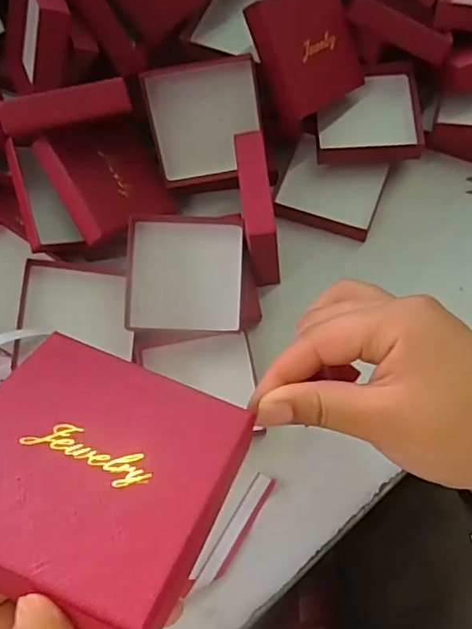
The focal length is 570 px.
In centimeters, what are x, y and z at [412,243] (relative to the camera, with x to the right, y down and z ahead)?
(15.9, -6.4, 50.8)

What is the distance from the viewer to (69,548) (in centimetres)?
16.4

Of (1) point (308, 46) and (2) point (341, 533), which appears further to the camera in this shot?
(1) point (308, 46)

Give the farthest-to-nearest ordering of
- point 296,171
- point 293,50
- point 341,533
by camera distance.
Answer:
point 296,171, point 293,50, point 341,533

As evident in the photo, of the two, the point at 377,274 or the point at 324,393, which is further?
the point at 377,274

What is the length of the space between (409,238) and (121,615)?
1.412 feet

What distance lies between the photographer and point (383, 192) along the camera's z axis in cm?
51.7

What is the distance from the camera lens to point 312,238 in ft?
1.648

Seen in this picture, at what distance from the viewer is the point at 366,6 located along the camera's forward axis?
18.82 inches

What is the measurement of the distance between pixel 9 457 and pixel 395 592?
17.82 inches

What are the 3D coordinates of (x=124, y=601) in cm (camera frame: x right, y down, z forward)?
(-3.1, 8.0, 15.5)

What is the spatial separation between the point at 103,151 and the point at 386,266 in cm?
26.0

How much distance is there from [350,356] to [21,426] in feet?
0.403

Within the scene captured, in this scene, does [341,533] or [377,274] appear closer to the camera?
[341,533]

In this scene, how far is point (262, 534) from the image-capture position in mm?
424

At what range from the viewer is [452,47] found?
0.493 m

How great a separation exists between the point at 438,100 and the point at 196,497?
464mm

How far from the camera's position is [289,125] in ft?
1.601

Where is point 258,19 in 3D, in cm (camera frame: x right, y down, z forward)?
(1.8, -22.5, 44.7)

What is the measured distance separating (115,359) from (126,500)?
62mm

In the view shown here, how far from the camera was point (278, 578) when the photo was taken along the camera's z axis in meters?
0.413

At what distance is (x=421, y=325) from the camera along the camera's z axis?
210 mm

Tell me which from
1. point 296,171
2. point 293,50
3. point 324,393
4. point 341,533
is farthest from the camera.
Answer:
point 296,171
